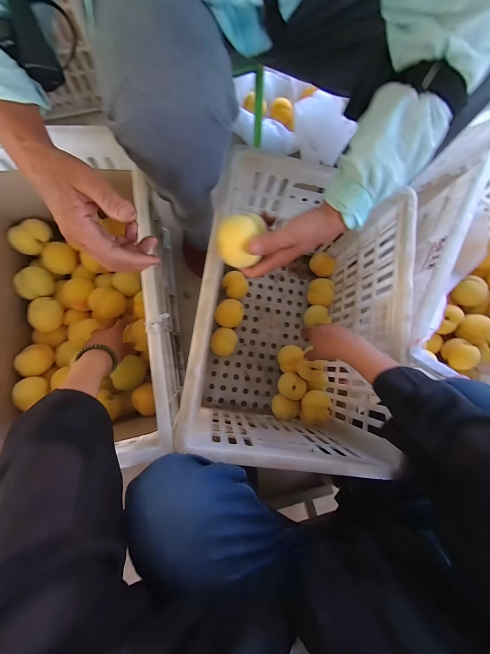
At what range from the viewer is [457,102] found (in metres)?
0.262

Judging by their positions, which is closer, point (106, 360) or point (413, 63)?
point (413, 63)

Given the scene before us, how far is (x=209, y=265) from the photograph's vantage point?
37.9 centimetres

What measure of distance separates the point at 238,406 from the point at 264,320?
0.240m

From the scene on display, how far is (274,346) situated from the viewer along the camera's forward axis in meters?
0.670

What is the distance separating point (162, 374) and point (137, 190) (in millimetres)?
283

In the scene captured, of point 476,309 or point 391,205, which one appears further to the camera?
point 476,309

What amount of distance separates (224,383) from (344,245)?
18.93 inches

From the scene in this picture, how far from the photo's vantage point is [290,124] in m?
0.734

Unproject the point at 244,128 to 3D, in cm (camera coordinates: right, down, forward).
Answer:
(-0.2, -57.0, 70.6)

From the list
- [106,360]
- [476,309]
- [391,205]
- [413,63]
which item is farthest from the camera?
[476,309]

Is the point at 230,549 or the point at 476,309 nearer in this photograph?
the point at 230,549

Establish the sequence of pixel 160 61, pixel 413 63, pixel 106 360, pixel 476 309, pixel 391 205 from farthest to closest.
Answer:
pixel 476 309 > pixel 391 205 > pixel 106 360 > pixel 413 63 > pixel 160 61

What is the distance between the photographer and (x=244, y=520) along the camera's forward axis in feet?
0.958

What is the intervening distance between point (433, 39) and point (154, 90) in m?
0.259

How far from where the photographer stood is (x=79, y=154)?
0.403 m

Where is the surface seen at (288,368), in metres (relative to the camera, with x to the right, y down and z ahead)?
(0.110, 0.104, 0.613)

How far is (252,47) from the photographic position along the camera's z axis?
13.90 inches

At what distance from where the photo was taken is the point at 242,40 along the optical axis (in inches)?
13.47

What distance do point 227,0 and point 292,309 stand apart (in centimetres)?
54.7

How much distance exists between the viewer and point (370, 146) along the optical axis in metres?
0.266

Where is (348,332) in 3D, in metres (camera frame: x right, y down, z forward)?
(0.169, 0.009, 0.403)

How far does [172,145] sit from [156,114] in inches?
1.19
